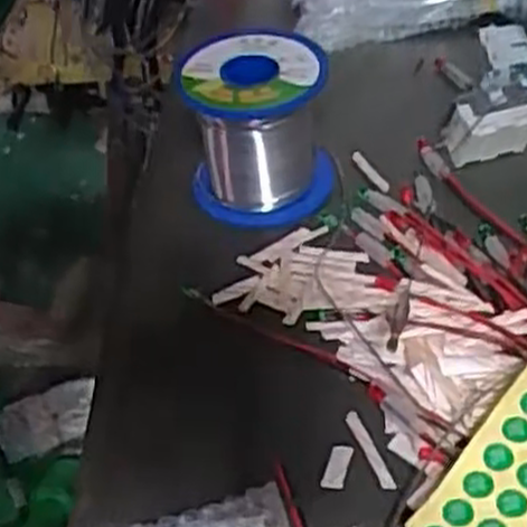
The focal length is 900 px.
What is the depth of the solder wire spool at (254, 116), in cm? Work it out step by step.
Endpoints: (254, 29), (254, 227)
True size ≈ 9.0 cm
Apparent size = 227 − 29 = 198 px
Depth = focal length × true size ÷ apparent size = 900 × 9.0 ÷ 198 = 40.9 cm
